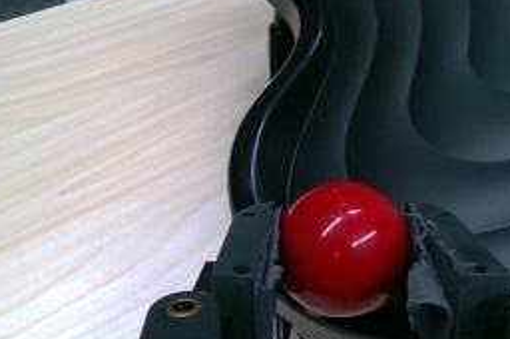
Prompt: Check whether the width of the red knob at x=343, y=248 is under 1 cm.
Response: nope

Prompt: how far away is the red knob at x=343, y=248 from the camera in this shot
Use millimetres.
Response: 90 mm

